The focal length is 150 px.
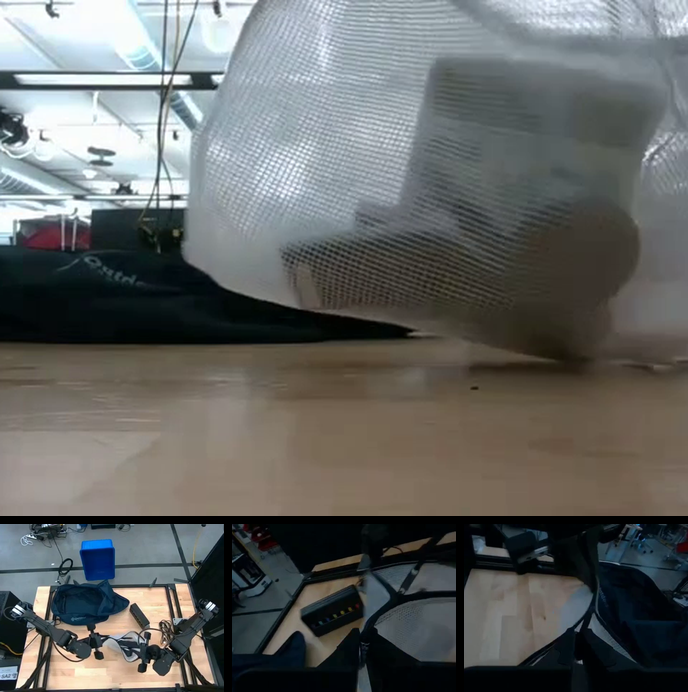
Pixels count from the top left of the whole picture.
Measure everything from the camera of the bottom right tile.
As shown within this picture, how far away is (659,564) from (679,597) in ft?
5.123

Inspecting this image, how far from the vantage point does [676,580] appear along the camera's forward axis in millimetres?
3312

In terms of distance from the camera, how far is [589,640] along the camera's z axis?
0.274ft

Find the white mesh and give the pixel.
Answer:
[575,608]

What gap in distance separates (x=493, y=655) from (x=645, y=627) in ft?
1.298

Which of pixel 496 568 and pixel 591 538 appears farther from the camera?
pixel 496 568

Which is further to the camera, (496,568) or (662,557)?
(662,557)

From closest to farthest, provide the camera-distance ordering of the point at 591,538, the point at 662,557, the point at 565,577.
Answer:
the point at 591,538, the point at 565,577, the point at 662,557

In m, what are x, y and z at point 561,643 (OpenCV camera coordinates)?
(-0.008, 0.019, 0.078)

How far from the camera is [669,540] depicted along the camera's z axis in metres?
4.286

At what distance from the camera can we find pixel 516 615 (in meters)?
0.432

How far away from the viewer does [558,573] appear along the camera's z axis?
2.088ft

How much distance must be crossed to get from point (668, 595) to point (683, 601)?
0.211 metres

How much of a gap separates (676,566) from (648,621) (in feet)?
13.891

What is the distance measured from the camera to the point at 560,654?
67 mm

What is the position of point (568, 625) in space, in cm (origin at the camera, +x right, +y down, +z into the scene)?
(-2.5, 5.3, 46.9)

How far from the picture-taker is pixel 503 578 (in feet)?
1.727

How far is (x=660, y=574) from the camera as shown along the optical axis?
130.59 inches
